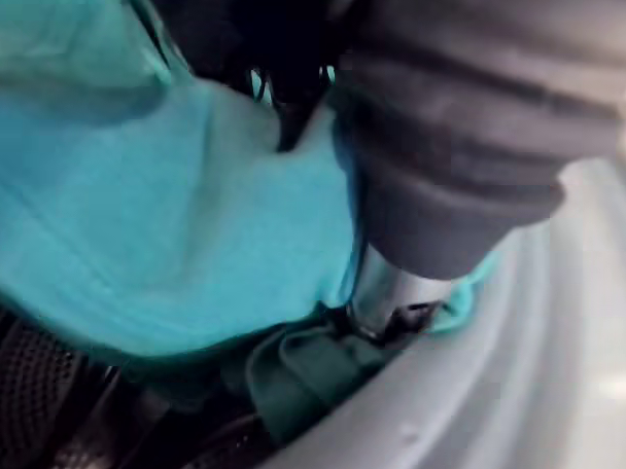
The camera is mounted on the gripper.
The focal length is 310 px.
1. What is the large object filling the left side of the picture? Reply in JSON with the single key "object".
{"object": "teal fabric"}
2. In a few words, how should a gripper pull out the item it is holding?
Grip firmly, pull slowly, avoid snagging.
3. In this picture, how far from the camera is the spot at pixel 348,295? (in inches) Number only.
2.9
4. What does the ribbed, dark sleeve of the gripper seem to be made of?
It seems to be made of a flexible material such as rubber.
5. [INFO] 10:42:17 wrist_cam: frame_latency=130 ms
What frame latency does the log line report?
The log line reports a frame latency of 130 ms.
